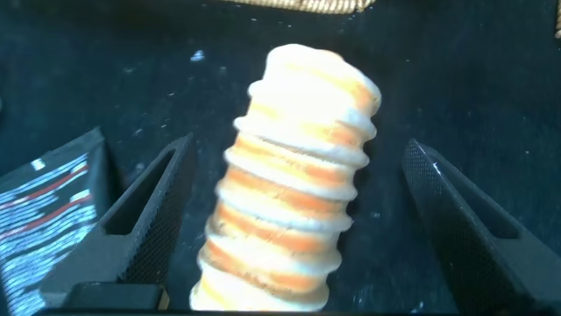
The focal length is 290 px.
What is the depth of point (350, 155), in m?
0.115
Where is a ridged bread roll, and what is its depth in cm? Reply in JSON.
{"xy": [294, 179], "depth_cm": 11.3}
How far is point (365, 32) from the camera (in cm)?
14.2
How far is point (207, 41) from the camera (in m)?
0.146
